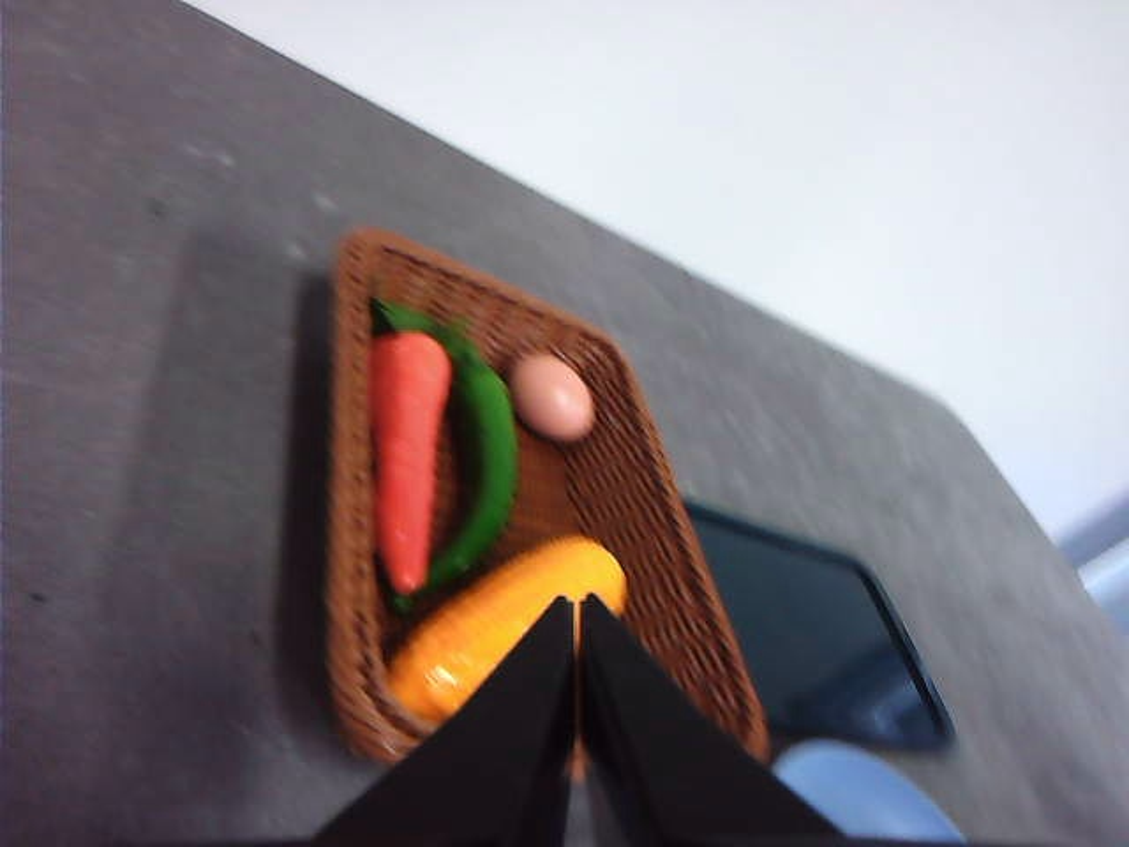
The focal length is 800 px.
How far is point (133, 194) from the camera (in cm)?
44.1
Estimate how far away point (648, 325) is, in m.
0.748
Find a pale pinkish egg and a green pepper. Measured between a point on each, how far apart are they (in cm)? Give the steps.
Pale pinkish egg: pixel (553, 399), depth: about 47.1 cm
Green pepper: pixel (485, 466), depth: about 39.7 cm
Difference in the image plane: about 4.7 cm
Depth difference = 47.1 - 39.7 = 7.4 cm
Distance = sqrt(difference in the image plane^2 + depth difference^2) = sqrt(4.7^2 + 7.4^2) = 8.8 cm
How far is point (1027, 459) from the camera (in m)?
1.359
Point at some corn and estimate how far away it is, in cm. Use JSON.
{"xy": [496, 622], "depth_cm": 31.2}
